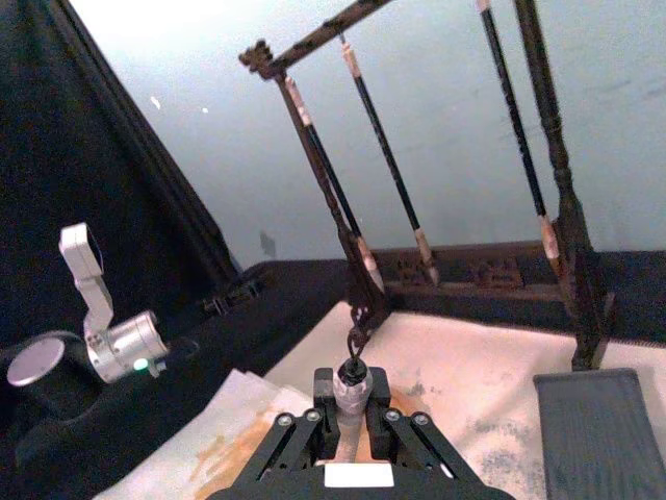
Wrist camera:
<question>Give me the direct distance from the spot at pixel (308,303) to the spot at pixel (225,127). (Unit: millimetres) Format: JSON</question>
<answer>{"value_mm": 413}</answer>
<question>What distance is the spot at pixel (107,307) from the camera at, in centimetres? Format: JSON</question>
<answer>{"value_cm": 42.5}</answer>
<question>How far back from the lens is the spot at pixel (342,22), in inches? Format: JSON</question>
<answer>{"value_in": 13.7}</answer>
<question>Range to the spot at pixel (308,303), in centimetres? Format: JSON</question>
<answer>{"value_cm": 69.5}</answer>
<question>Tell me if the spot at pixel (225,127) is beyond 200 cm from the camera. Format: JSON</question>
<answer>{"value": false}</answer>
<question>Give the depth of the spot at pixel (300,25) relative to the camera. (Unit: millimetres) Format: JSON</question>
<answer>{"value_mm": 582}</answer>
